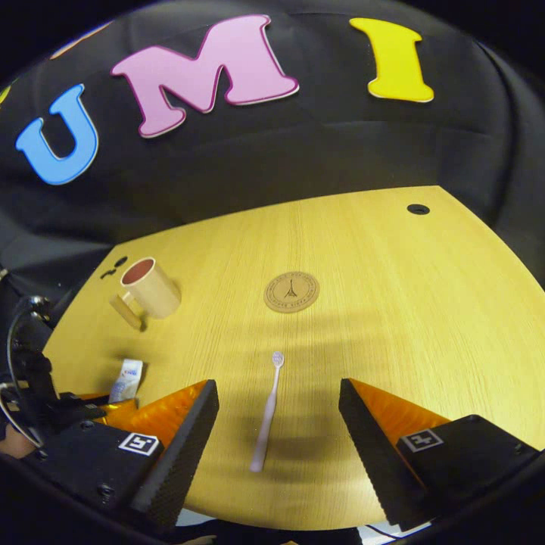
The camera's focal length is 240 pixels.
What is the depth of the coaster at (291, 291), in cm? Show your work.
True span ≈ 8.9 cm
Edges: (264, 292), (319, 292)
Span in pixels = 319 − 264 = 55 px
Depth = focal length × true span ÷ span in pixels = 240 × 8.9 ÷ 55 = 38.8 cm
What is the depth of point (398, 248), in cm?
39.8
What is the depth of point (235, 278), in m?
0.447
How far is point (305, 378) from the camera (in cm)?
27.1
